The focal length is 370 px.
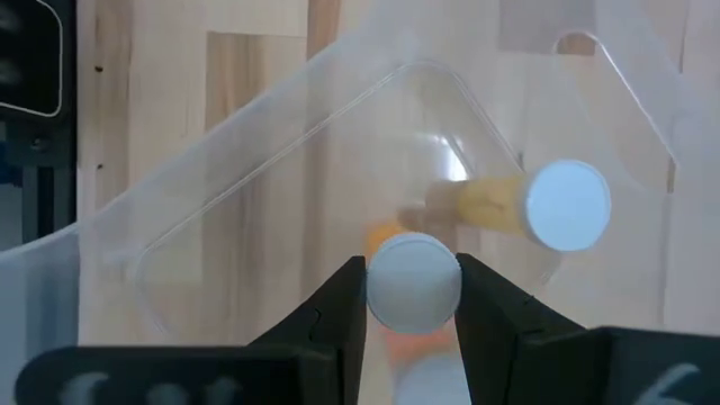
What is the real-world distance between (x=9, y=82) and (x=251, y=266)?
0.108 m

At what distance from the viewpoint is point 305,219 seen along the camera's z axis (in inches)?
6.53

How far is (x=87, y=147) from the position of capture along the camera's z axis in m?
0.159

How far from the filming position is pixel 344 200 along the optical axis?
16.6 centimetres

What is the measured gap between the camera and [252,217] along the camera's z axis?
0.165 meters

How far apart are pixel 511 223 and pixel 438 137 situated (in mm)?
67

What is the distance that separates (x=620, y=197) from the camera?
0.563 feet

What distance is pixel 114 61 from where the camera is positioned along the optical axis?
15.8 cm

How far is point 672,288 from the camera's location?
0.175 meters

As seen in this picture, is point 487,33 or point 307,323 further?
point 487,33

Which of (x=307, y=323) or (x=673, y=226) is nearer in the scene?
(x=307, y=323)

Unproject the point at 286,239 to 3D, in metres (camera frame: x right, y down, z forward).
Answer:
(-0.036, 0.016, 0.166)

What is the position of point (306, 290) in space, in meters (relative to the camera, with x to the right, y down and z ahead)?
(-0.027, 0.039, 0.167)

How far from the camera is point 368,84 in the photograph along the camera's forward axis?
16.4 cm

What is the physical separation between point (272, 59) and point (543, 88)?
12.4 cm

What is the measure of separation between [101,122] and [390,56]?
13.1cm

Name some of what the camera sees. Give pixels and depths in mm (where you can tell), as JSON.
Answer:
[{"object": "clear bin", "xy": [281, 169]}, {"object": "white cap", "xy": [415, 280], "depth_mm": 94}]
